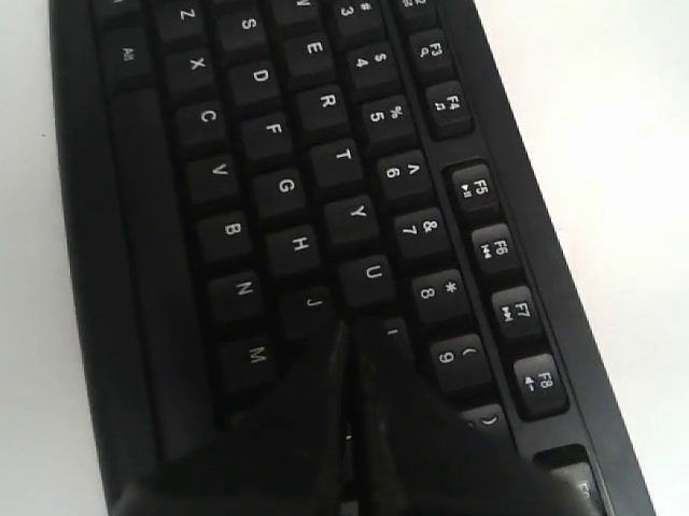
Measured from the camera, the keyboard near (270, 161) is 16.4 centimeters away.
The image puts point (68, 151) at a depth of 17.2 centimeters.
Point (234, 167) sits 16.3 centimeters from the camera.
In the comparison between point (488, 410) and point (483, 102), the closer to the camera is point (488, 410).
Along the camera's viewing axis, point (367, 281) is 15.3 centimeters out.
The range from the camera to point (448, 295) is 15.1 centimeters.
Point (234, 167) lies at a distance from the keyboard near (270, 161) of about 1.1 centimeters.
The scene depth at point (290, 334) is 15.0 centimeters.
